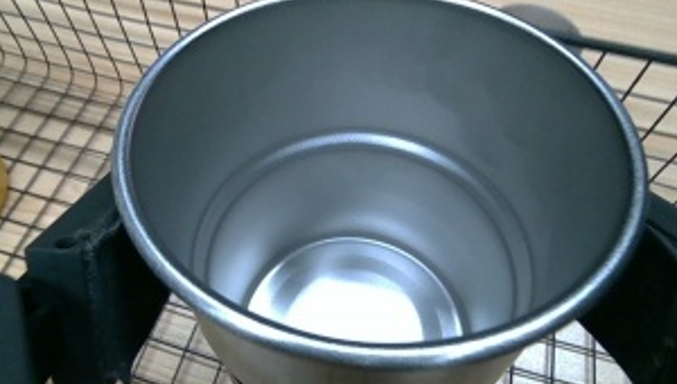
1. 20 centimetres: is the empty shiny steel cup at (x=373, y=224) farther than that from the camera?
No
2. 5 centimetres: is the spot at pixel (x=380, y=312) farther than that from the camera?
Yes
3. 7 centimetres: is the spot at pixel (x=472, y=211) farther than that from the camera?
Yes
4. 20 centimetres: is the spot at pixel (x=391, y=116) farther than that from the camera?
No
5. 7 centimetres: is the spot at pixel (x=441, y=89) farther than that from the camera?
Yes
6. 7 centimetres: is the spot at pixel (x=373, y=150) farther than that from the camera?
Yes
